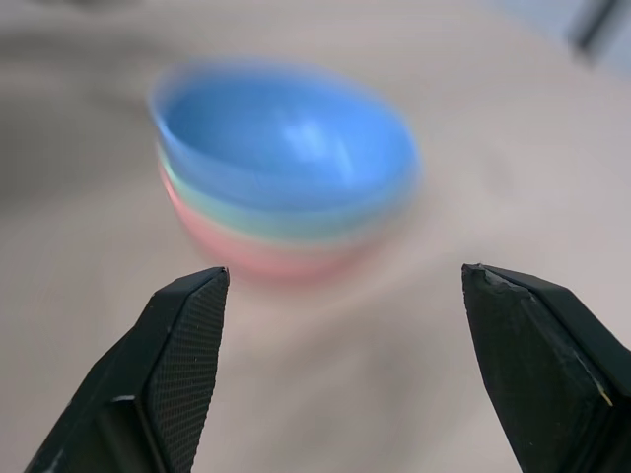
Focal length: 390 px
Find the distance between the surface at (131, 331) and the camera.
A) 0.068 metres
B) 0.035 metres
A
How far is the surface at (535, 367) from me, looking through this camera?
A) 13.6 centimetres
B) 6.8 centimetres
B
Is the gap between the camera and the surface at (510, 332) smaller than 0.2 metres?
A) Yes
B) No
A
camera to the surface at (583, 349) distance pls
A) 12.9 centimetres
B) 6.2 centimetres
B
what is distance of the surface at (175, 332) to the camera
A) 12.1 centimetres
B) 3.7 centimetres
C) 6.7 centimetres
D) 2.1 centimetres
C
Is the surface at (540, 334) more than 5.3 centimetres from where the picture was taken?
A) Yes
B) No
A
